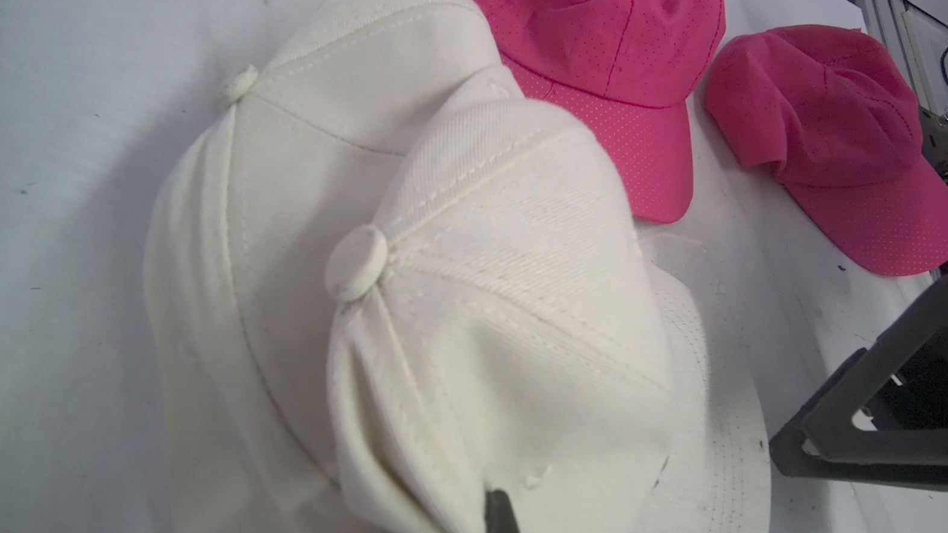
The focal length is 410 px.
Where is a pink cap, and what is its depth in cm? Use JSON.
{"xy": [813, 104], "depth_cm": 30.1}
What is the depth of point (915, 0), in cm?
52.7
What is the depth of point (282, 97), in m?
0.132
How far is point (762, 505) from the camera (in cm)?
20.1
